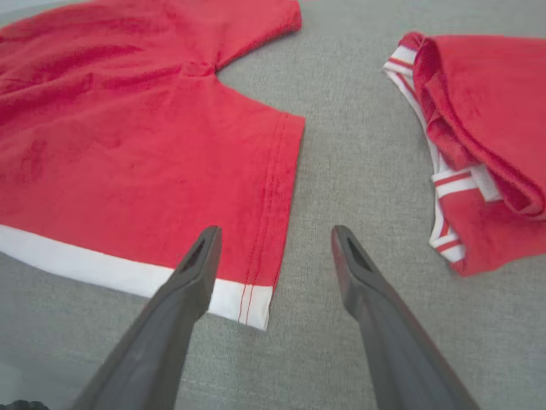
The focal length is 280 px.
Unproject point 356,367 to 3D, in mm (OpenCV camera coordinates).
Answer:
(47, 90, 153)

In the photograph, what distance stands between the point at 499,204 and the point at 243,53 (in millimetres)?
221

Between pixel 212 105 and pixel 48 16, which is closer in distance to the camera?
pixel 212 105

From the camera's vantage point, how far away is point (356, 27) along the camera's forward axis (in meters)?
0.248

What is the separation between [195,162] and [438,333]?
18.5cm

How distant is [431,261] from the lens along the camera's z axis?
6.17 inches

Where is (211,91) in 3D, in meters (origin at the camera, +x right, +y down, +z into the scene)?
(-0.046, -0.086, 0.214)

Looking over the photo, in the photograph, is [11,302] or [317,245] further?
[11,302]

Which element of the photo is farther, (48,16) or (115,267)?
(48,16)

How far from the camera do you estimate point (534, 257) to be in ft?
0.484

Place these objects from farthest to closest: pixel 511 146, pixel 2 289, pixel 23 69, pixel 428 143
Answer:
pixel 23 69, pixel 2 289, pixel 428 143, pixel 511 146

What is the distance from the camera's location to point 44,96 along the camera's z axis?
0.236 m

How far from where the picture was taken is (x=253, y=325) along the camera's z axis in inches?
6.26

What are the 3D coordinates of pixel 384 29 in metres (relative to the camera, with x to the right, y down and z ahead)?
(0.099, -0.157, 0.242)

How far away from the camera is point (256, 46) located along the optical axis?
0.802ft

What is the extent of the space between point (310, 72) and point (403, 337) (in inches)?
8.39

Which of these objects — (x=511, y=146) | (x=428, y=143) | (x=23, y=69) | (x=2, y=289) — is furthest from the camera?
(x=23, y=69)

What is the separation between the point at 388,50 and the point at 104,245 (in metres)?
0.263

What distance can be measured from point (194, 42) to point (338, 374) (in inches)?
10.79

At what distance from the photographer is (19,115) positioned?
0.775 feet

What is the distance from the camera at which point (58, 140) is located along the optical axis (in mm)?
221

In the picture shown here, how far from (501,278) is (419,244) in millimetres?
47

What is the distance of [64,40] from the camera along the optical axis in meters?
0.263
